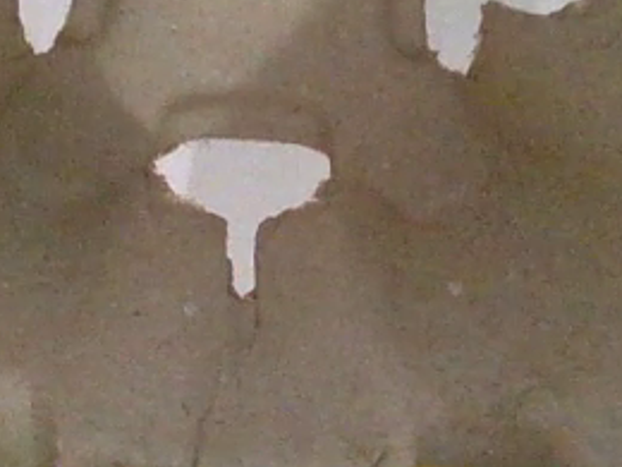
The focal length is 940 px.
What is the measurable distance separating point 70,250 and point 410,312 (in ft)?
0.129

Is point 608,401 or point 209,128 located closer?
point 608,401

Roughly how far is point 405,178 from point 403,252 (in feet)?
0.039

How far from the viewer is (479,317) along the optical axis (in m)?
0.104

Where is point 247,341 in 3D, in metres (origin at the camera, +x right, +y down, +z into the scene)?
(-0.007, 0.011, 0.101)

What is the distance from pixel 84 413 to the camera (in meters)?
0.089

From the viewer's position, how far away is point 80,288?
10.4cm

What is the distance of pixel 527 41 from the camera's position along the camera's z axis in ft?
0.347

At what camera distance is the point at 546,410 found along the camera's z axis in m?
0.093

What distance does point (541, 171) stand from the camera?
108 mm

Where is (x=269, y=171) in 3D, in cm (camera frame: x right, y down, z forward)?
(-0.6, -0.8, 12.3)

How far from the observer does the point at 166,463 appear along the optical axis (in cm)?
8.5

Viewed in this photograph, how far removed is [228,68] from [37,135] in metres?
0.026

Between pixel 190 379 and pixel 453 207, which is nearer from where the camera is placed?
pixel 190 379

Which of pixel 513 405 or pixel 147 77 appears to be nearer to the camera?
pixel 513 405

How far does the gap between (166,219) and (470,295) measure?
0.038 m

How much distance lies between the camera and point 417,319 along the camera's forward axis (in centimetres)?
10.5

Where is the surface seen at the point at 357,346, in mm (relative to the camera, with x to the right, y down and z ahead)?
(5, 12, 101)

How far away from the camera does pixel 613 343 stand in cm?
9.4

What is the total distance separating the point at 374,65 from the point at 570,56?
0.095 ft

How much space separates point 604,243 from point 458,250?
0.019 m
